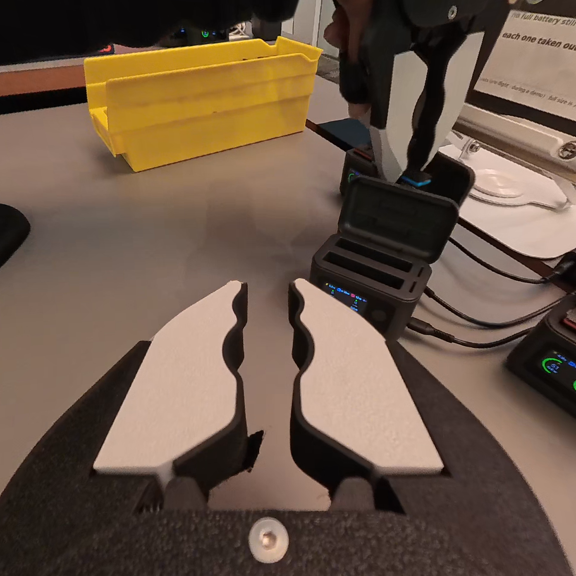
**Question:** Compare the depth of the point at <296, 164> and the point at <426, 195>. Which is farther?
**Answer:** point at <296, 164>

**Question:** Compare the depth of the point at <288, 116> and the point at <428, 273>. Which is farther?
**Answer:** point at <288, 116>

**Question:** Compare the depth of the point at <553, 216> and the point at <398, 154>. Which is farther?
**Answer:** point at <553, 216>

